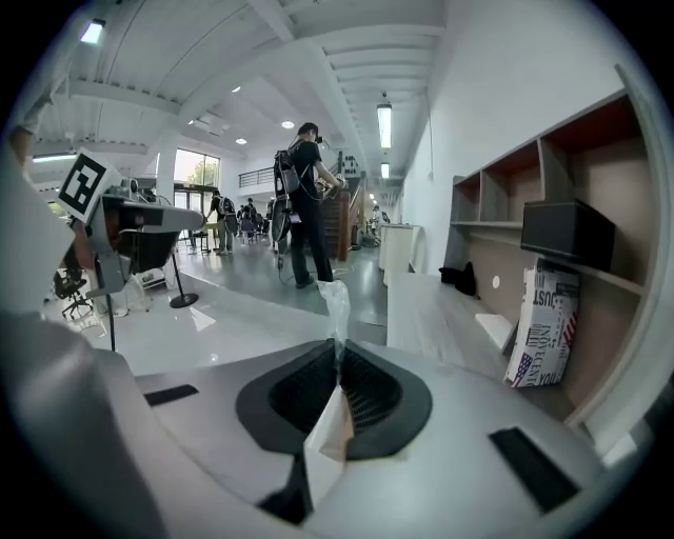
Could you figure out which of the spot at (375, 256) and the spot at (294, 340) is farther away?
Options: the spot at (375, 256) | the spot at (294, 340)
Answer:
the spot at (375, 256)
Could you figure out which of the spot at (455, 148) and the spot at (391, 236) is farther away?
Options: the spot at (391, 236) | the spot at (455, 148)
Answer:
the spot at (391, 236)
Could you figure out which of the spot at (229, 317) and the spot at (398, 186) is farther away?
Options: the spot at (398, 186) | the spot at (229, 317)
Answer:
the spot at (398, 186)
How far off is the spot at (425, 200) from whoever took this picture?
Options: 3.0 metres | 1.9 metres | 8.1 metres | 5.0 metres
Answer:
1.9 metres
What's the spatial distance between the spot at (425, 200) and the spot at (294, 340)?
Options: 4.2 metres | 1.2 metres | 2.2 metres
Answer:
2.2 metres
